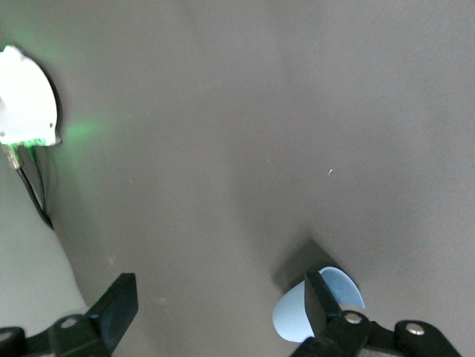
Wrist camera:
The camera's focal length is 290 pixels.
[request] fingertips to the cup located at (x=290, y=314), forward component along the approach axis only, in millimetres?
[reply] 181 millimetres more.
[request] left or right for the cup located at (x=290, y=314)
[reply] Should be right.
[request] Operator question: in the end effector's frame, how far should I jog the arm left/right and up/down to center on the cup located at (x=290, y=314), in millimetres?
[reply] It's 73 millimetres to the right and 118 millimetres down.
